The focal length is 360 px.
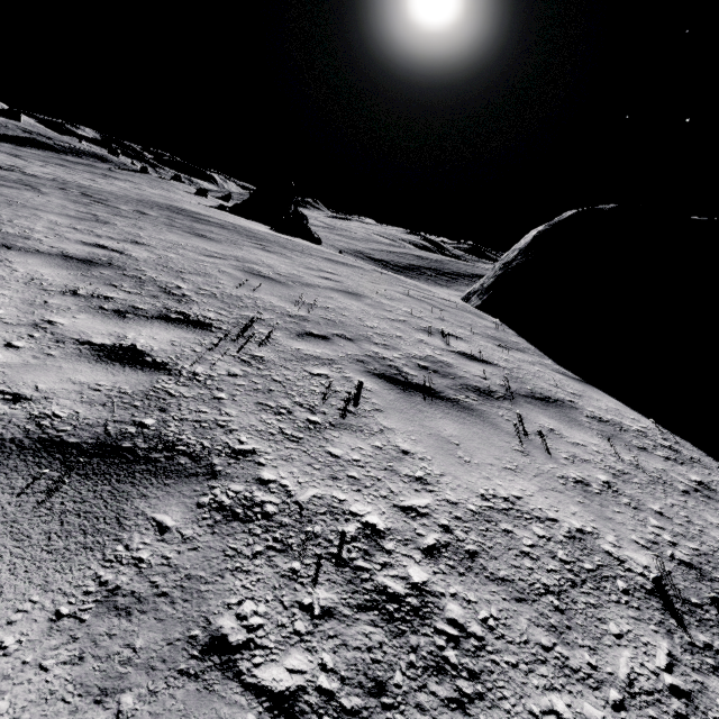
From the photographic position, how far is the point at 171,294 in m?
4.21

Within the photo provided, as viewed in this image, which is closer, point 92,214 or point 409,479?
point 409,479

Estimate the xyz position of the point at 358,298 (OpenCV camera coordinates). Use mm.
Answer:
(-11, -1165, 6840)

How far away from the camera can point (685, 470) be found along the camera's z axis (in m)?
3.39

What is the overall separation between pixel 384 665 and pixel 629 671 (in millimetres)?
973

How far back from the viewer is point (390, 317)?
6.06m

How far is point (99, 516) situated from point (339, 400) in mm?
1686

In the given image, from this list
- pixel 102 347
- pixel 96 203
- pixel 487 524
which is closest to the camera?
pixel 487 524

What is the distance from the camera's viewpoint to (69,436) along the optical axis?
1.66 metres

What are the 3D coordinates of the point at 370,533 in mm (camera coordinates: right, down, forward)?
(47, 771, 1597)

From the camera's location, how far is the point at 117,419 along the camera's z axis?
186 centimetres

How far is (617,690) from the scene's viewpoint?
1253 mm

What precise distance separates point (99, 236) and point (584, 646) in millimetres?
7883

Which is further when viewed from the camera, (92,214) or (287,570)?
(92,214)

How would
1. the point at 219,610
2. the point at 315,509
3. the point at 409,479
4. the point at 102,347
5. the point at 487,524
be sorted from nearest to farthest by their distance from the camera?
the point at 219,610 → the point at 315,509 → the point at 487,524 → the point at 409,479 → the point at 102,347

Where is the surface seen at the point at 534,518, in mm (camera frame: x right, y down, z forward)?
(983, 895, 2023)

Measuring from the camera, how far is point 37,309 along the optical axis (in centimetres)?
286

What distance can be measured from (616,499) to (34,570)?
10.2 ft

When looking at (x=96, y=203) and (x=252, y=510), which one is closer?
(x=252, y=510)

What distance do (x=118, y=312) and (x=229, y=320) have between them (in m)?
1.01

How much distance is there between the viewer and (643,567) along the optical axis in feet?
6.23

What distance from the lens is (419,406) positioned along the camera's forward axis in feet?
10.2

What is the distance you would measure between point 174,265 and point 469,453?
16.8 feet
